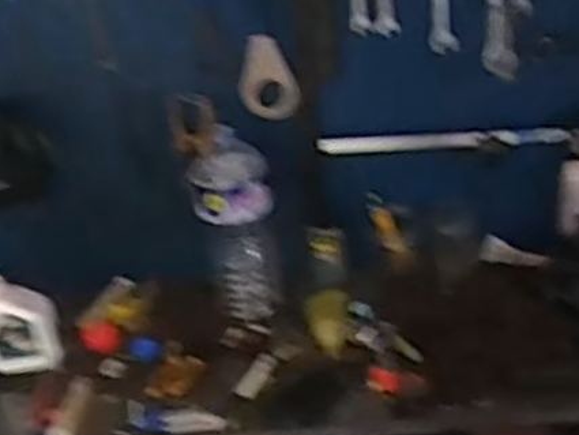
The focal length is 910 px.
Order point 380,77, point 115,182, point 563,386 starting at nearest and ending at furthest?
point 563,386, point 380,77, point 115,182

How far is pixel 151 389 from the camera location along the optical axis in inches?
50.69

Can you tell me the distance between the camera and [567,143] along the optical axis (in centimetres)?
136.5

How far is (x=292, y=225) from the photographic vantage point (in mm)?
1455

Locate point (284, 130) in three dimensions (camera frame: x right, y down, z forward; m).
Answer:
(-0.005, -0.133, 1.408)

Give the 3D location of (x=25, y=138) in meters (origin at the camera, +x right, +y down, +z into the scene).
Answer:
(-0.364, -0.110, 1.329)

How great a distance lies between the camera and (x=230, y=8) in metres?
1.326

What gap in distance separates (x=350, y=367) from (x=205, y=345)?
25.7cm

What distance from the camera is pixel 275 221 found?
1.444m

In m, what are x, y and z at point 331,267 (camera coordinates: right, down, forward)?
(0.070, 0.081, 1.468)

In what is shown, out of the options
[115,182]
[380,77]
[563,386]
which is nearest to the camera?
[563,386]

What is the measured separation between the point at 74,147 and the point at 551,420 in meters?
0.842

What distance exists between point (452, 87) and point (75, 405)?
69.9 cm

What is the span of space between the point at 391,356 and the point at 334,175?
0.307 m

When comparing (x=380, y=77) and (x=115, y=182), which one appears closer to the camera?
(x=380, y=77)

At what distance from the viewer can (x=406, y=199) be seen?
142.8 cm

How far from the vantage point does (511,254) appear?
1.414m

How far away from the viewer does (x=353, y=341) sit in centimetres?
130.8

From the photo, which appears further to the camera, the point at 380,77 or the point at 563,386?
the point at 380,77

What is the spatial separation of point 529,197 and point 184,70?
56.0 cm

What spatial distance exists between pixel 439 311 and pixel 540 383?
279 mm

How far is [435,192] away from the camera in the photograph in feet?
4.640
